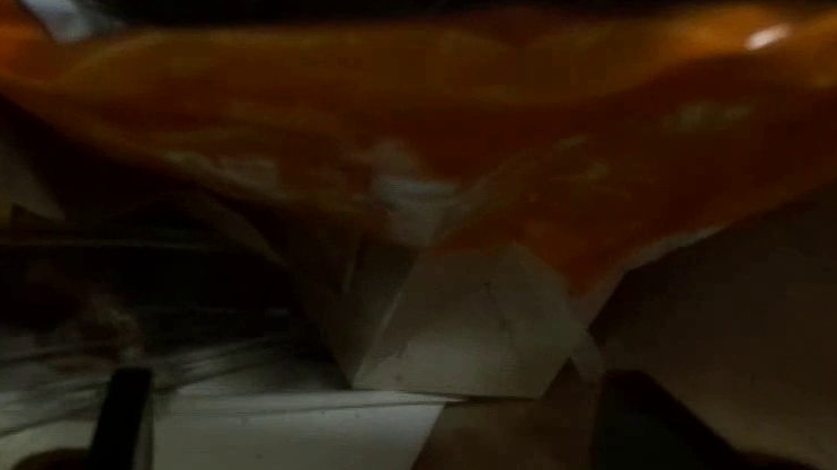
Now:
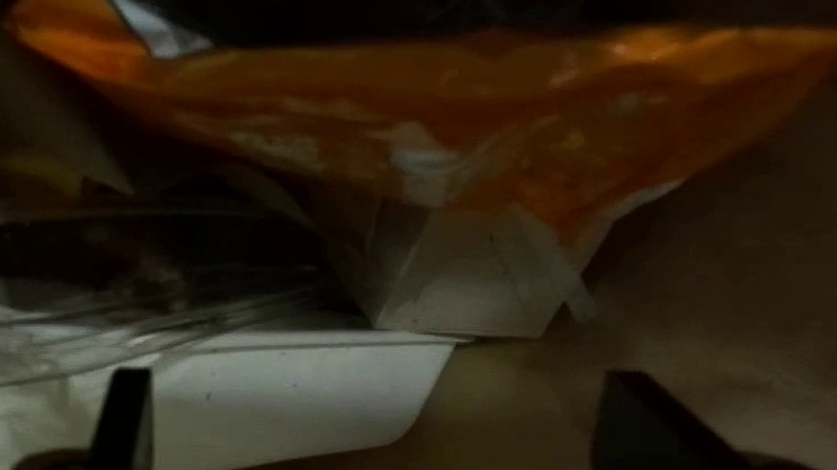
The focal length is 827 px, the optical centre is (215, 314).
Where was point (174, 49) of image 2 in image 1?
[81, 33]
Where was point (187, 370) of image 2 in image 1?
hidden
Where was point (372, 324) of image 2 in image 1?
[350, 381]
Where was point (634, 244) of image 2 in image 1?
[648, 294]
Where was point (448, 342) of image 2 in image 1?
[437, 401]
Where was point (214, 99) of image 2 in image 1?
[134, 102]
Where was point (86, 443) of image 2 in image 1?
on the gripper
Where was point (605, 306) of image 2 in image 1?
[615, 363]
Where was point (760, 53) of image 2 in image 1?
out of view
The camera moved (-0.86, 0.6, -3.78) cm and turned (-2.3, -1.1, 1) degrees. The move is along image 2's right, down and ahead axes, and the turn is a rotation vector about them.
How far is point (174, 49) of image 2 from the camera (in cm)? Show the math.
Match in image 1: (81, 33)
Lens distortion: small
Without the rotation = (81, 33) rotated by (2.3, 1.1, -1) degrees = (90, -1)
Disparity in x = 90 − 174 = -84 px
Pixels from centre = 90 − 215 = -125 px
Depth = (focal length × move right − pixels from centre × move ahead) ÷ disparity = (827 × (-0.86) − (-125) × (-3.78)) ÷ (-84) = (-711.22 − 472.5) ÷ (-84) = -1183.72 ÷ (-84) = 14.1 cm
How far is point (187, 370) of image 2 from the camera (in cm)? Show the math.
Match in image 1: hidden, so can't triangulate
Depth ≈ 21.5 cm
